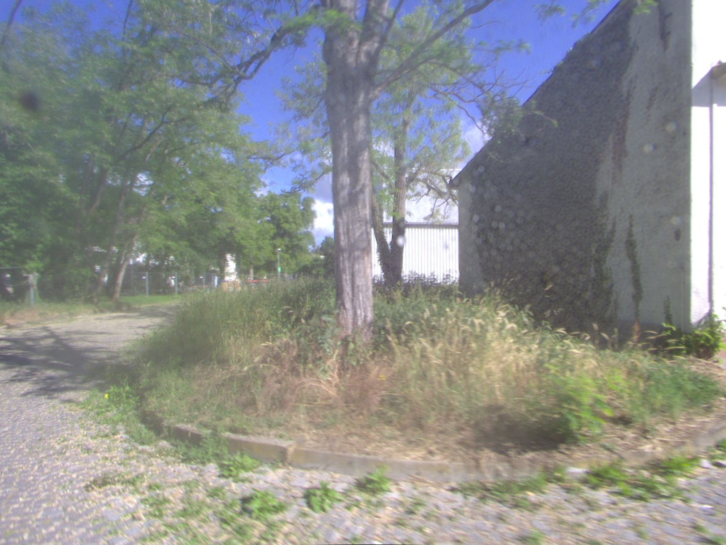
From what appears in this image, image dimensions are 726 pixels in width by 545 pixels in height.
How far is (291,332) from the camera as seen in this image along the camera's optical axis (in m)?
5.76

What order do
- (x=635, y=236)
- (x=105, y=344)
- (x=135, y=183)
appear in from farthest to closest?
1. (x=135, y=183)
2. (x=105, y=344)
3. (x=635, y=236)

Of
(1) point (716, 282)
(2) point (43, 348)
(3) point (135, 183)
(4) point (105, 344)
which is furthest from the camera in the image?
(3) point (135, 183)

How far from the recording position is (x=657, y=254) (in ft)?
21.8

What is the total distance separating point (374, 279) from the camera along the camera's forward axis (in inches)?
221

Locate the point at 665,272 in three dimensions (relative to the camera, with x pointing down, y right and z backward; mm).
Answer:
(4, 4418, -6467)

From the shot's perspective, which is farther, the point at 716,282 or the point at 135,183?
the point at 135,183

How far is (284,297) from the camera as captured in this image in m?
8.32

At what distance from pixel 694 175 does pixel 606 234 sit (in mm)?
1899

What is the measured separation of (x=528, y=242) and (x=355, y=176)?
6.38m

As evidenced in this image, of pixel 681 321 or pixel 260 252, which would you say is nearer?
pixel 681 321

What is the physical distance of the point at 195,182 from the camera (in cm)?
2570

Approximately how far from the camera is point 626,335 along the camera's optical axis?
6967 millimetres

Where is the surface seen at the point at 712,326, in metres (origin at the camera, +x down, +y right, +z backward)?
(0.71, 4.74, -6.00)

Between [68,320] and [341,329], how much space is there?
17018mm

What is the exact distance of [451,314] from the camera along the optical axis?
517 cm

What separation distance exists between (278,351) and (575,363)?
11.3 feet

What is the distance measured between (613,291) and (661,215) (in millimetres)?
1535

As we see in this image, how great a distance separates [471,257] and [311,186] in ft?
18.7

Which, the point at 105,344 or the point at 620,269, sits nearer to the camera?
the point at 620,269

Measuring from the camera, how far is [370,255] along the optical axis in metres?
5.34

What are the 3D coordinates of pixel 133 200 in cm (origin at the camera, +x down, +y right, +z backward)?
(-398, -1314, -2568)

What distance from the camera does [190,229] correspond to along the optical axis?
35.2 m
